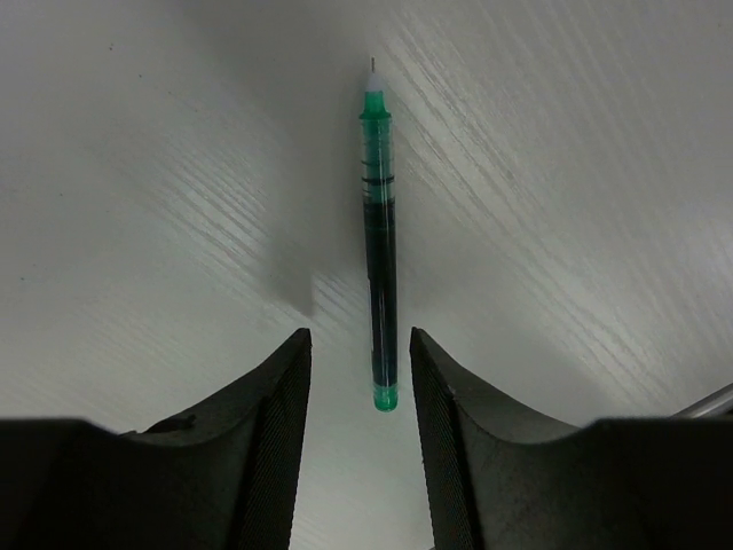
> Verify: the spot at <569, 359> has smaller depth from the camera than the spot at <417, 384>.
no
> Is it the spot at <395, 445> or the spot at <36, 88> that's farther from the camera? Tell me briefly.
the spot at <395, 445>
> depth from camera for the spot at <250, 136>
In cm, please. Roughly is fine. Tell me briefly.
Looks like 13cm.
> What's the depth to the spot at <367, 513> (cm)? Roughly is fine. Tell me briefly.
The camera is 22cm from the spot at <367, 513>.
> Range to the spot at <93, 308> (cm)? Roughly is fine. Tell me briefly.
Estimated at 15cm.
> Give an estimate of the distance between the spot at <417, 384> and the spot at <367, 513>. In cm, please. Roughly is fine. Tell me briefly.
It comes to 13cm.
